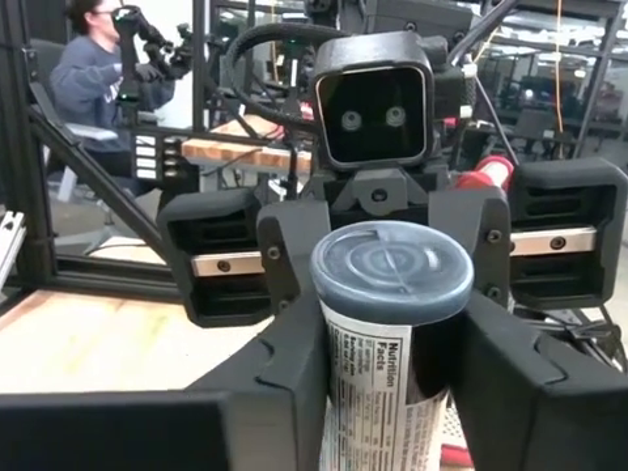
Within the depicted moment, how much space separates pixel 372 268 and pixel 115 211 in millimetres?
526

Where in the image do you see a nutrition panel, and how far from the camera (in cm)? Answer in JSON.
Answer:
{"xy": [376, 380], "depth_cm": 7.9}

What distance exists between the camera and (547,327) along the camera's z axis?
561mm

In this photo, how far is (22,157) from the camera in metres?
0.524

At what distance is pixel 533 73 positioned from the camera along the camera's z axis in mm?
4086

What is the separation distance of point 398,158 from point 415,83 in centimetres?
3.3

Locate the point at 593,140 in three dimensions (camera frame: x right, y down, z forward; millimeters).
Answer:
(2985, -1014, 4249)

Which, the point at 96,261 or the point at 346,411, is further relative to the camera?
the point at 96,261

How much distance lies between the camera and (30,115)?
508 mm

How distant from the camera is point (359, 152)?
0.182 metres

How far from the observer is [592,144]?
425.9 cm

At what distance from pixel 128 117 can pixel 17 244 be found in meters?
1.268

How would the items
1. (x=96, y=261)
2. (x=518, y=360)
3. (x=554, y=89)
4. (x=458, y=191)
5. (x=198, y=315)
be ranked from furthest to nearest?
(x=554, y=89), (x=96, y=261), (x=198, y=315), (x=458, y=191), (x=518, y=360)

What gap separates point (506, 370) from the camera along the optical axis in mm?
65

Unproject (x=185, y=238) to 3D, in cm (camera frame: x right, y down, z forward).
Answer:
(-5.4, 0.1, 18.8)

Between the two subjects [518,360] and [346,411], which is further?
[346,411]

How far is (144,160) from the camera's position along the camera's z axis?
1.677 meters

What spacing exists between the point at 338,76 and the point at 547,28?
4.860 m
